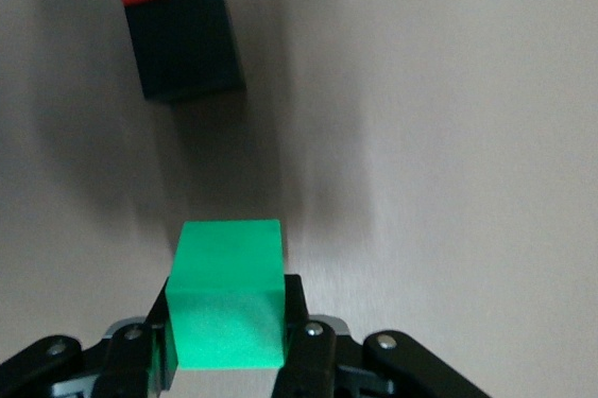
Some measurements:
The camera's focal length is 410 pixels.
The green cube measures 36 millimeters across.
